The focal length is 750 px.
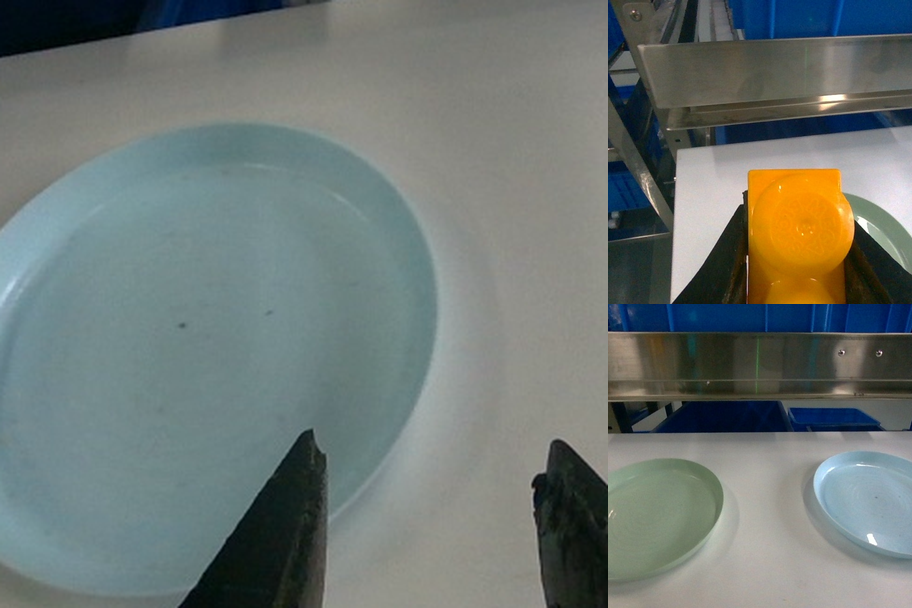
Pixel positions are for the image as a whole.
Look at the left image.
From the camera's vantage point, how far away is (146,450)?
26.2 centimetres

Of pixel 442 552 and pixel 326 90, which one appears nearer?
pixel 442 552

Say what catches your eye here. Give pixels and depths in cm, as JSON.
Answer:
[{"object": "pale blue plate", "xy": [183, 353], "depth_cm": 28.0}]

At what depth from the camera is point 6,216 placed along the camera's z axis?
0.34 m

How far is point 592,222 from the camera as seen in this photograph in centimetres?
27.5

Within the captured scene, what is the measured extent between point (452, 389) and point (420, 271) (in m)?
0.04

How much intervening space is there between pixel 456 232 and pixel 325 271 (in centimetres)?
5.3

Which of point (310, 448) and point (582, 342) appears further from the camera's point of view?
point (582, 342)

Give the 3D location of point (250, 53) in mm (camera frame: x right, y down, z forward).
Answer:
(-26, -125, 372)

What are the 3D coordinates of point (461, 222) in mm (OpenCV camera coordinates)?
(62, -32, 287)

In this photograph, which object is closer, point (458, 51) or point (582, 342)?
point (582, 342)

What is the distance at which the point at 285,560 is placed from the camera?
0.07 meters

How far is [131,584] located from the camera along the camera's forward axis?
23.0 centimetres

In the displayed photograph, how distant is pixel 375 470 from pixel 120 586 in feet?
0.28

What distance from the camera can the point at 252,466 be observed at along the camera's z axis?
249 millimetres

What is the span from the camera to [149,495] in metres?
0.25

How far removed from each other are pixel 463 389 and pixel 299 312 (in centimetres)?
6.8

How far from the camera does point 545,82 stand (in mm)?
321
